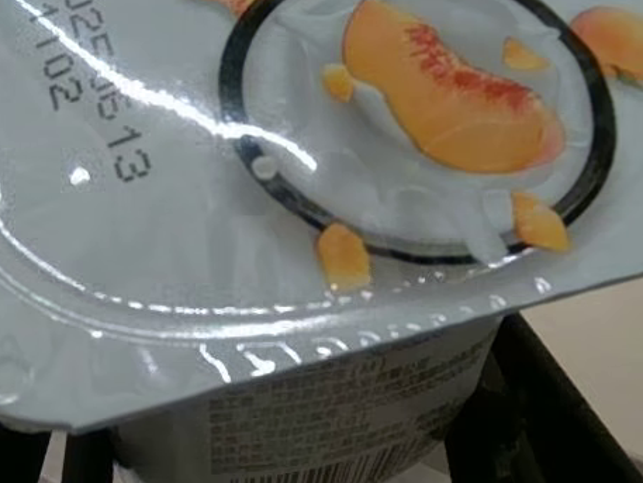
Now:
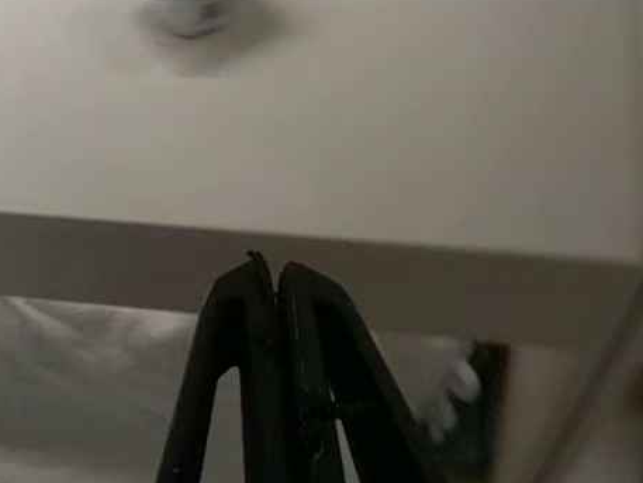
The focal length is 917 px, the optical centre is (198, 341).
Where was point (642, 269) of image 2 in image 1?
out of view
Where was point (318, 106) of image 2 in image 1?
out of view
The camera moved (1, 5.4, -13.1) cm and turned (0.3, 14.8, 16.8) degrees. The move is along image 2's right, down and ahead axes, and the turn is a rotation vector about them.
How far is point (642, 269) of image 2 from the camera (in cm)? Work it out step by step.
Same point in image 1: out of view, so can't triangulate
Depth: about 39.4 cm
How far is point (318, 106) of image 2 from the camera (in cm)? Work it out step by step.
Same point in image 1: out of view, so can't triangulate
Depth: about 45.4 cm
